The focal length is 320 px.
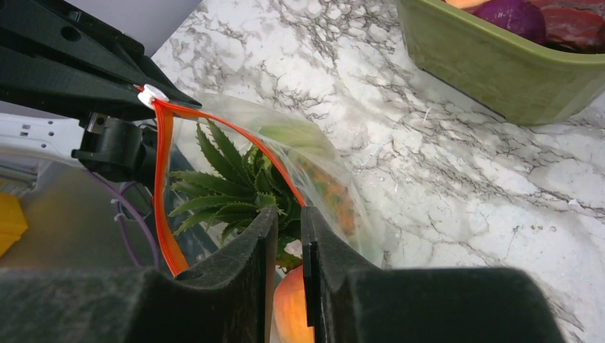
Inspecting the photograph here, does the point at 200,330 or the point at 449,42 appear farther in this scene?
the point at 449,42

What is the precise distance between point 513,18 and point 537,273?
0.266 m

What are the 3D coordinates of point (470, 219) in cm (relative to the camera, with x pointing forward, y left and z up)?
(38.1, -20.3, -5.7)

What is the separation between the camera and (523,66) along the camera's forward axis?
277 mm

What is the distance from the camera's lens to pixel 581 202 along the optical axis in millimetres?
347

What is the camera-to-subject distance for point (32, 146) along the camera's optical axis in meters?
0.424

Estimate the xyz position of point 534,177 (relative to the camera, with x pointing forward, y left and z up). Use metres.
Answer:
(0.370, -0.273, -0.007)

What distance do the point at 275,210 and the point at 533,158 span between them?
376mm

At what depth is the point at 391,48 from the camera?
19.15 inches

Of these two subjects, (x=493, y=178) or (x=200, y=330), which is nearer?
(x=200, y=330)

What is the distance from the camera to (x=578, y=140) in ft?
1.197

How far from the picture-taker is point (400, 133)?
17.45 inches

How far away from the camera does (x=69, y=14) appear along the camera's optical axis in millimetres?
210

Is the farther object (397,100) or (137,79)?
(397,100)

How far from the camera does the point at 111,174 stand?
0.468 m

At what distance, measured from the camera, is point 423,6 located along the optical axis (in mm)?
303

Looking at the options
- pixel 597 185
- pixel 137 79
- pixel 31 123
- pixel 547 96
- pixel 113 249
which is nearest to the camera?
pixel 137 79

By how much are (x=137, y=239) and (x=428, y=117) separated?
1.663ft

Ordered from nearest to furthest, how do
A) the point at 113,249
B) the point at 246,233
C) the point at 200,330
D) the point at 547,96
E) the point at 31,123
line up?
the point at 200,330 → the point at 246,233 → the point at 547,96 → the point at 31,123 → the point at 113,249

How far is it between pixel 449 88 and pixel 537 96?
0.138m

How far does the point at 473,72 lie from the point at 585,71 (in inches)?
4.45

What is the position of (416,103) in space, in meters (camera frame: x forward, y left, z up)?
(0.447, -0.161, 0.096)

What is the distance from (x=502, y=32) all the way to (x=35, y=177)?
881mm
